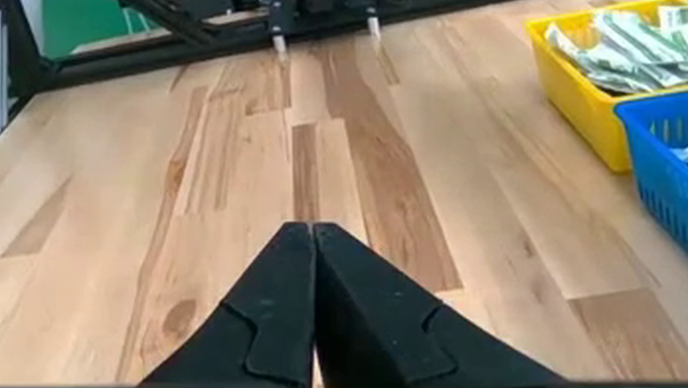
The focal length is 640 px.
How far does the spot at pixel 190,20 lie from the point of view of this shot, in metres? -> The camera is 0.711 metres from the spot at pixel 190,20.
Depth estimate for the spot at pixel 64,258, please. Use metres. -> The depth is 0.418 metres.
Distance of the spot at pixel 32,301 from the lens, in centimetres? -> That's 38.3 centimetres.
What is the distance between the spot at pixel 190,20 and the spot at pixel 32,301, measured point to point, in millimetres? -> Roughly 424 millimetres.
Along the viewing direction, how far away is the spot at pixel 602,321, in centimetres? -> 31.5 centimetres, roughly.
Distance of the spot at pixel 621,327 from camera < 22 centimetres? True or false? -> False
